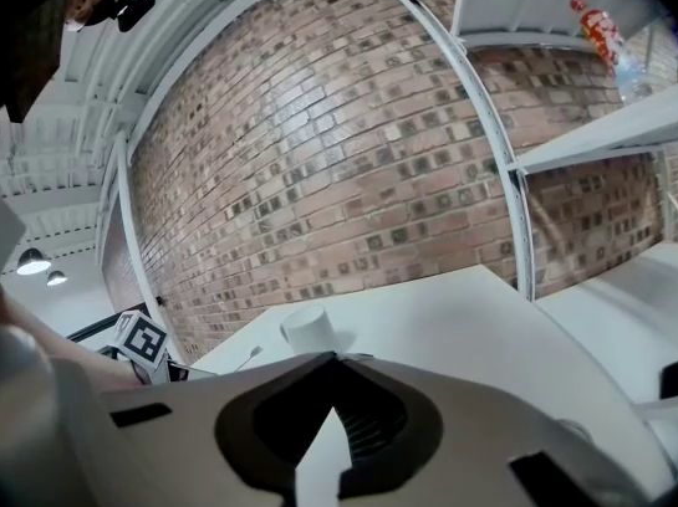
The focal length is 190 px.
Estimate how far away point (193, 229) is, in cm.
89.4
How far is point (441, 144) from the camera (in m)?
0.447
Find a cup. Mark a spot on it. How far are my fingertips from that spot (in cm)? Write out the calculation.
Where the fingertips would meet: pixel (323, 347), depth ≈ 10.7 cm
Cup: pixel (306, 328), depth ≈ 29.9 cm
Forward = object depth − fingertip depth = 29.9 − 10.7 = 19.2 cm
Right of the fingertips ≈ -4.0 cm
Down from the fingertips ≈ 6.2 cm
Straight-line distance = √(forward² + right² + down²) = √(19.2² + (-4.0)² + 6.2²) = 20.6 cm
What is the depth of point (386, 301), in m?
0.499
